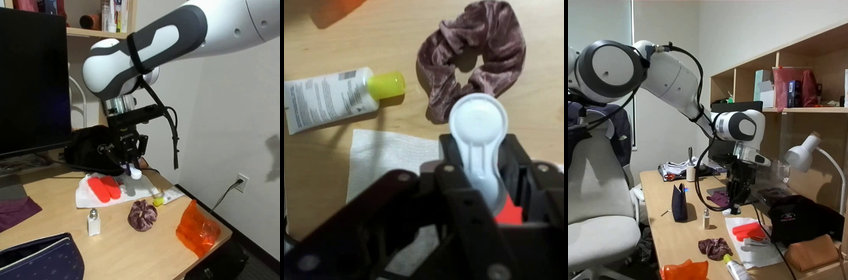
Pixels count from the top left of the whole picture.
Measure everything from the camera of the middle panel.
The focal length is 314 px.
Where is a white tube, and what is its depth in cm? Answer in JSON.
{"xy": [325, 100], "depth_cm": 29.0}
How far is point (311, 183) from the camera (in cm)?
31.9
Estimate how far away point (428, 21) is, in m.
0.291
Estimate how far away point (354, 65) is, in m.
0.305
